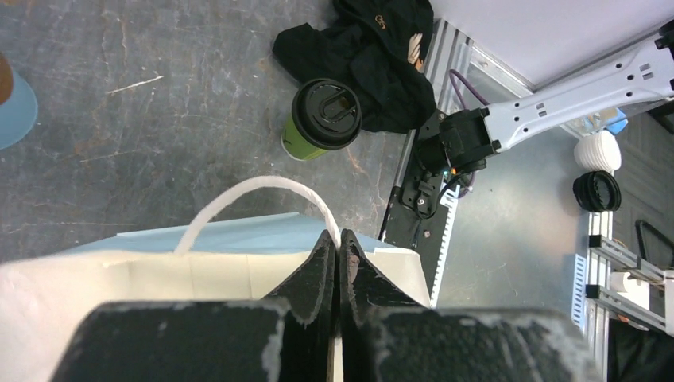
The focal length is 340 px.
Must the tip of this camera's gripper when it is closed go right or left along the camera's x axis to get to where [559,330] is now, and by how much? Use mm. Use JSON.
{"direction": "right", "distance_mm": 22}

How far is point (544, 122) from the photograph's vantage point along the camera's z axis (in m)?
0.431

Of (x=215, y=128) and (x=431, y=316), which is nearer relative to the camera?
(x=431, y=316)

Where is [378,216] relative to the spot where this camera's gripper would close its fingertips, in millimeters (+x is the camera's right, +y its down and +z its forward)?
(59, 21, 397)

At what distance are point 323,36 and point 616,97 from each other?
367mm

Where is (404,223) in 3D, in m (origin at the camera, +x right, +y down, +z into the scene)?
(0.100, 0.051, 0.561)

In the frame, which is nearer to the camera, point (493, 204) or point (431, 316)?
point (431, 316)

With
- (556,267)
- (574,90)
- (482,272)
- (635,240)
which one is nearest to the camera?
(574,90)

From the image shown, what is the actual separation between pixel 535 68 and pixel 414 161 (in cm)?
40.2

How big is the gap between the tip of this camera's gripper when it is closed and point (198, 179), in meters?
0.347

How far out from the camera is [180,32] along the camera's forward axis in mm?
467

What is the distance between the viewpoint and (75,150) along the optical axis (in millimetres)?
390

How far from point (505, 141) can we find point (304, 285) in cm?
44.2

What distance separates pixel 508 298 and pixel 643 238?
2.453 metres

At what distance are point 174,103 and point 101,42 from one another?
0.109m

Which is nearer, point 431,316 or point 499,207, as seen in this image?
point 431,316

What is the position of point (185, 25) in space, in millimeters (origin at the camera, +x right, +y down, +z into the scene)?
(-217, -231, 472)

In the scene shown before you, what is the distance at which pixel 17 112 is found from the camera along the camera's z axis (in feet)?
1.127

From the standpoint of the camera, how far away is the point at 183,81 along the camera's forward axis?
457mm

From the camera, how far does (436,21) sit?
2.281 feet

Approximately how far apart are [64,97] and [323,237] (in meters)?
0.432

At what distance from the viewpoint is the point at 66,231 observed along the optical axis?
0.372 metres

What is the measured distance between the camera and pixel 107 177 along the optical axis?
39.8 cm

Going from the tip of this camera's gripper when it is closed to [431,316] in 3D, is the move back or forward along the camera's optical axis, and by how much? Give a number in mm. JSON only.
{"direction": "back", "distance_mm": 117}

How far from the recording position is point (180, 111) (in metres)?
0.447

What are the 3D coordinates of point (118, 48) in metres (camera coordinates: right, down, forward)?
(-0.283, -0.182, 0.430)

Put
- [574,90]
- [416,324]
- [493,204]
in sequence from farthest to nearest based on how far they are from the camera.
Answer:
[493,204]
[574,90]
[416,324]
